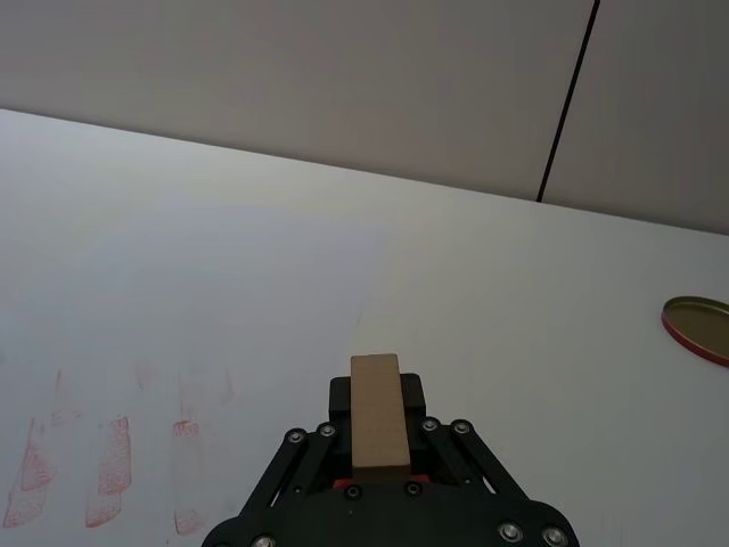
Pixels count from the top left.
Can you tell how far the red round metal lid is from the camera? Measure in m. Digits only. 0.29
